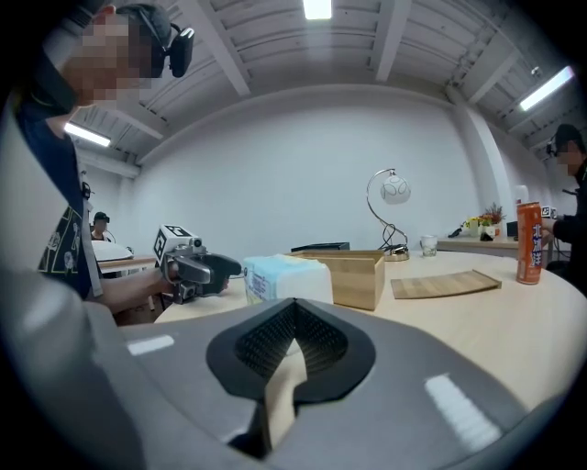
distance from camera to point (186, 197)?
roughly 1.42 m
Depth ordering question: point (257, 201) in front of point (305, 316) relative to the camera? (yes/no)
no
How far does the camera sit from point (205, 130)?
roughly 1.39 m
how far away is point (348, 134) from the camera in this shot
roughly 1.17 m
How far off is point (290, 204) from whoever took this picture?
roughly 1.25 m
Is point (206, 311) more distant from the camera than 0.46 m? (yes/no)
no
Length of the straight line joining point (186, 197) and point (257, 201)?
roughly 0.99 m
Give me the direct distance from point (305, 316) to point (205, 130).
roughly 2.25 m
